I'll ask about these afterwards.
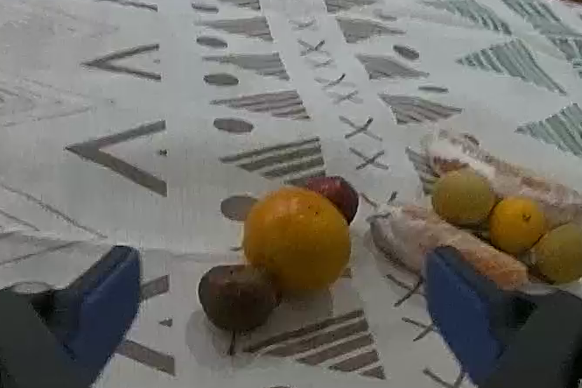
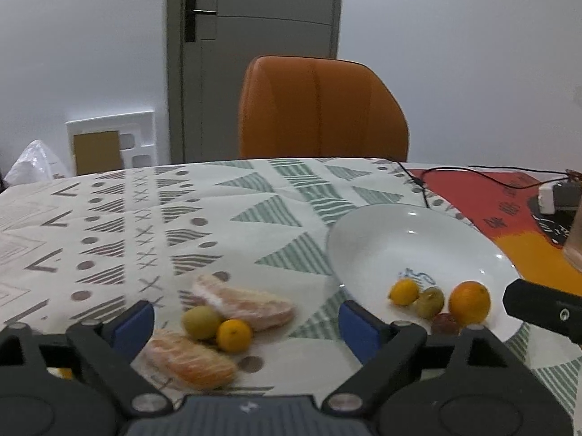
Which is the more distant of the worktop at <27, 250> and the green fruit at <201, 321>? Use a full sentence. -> Seen from the camera, of the worktop at <27, 250> and the green fruit at <201, 321> the further one is the worktop.
